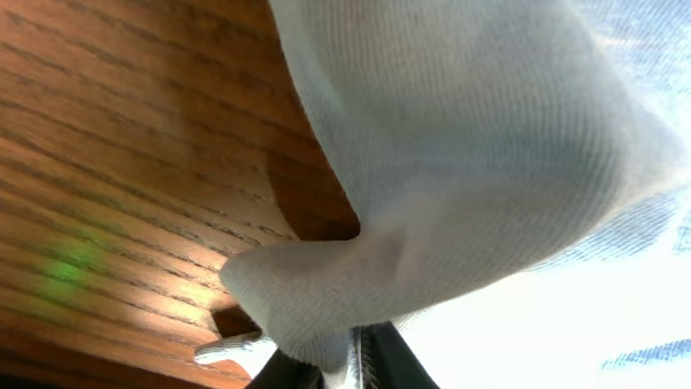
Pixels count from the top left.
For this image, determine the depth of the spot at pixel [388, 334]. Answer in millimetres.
75 mm
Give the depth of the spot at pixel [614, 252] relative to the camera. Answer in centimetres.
8.0 cm
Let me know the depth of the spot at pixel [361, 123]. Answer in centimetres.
6.5 cm
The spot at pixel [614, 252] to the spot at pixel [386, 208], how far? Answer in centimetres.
5.2 cm
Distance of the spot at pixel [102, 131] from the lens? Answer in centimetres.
6.6 cm
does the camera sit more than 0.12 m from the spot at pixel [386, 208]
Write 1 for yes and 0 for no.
0
